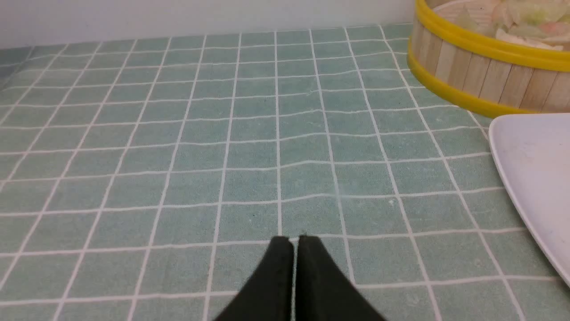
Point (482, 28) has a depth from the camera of 474 mm.
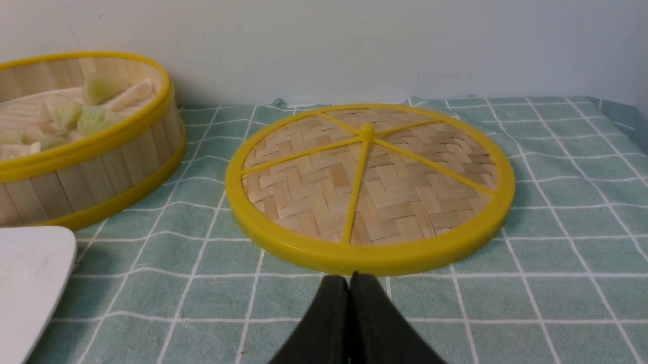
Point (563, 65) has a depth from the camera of 533 mm.
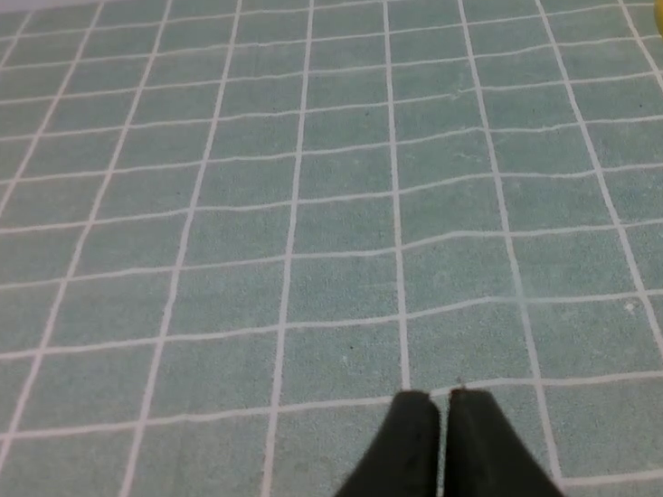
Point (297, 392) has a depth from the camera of 295 mm.
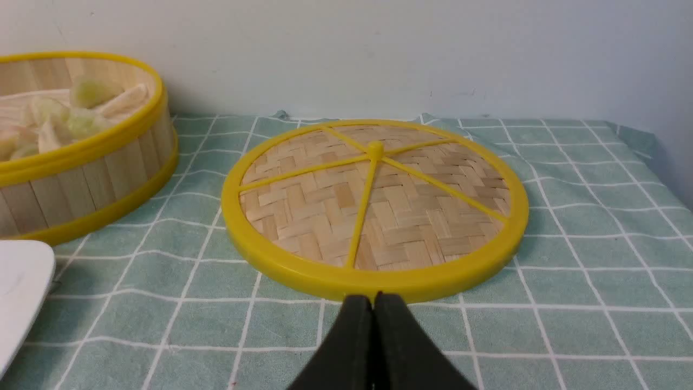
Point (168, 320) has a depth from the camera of 316 mm.
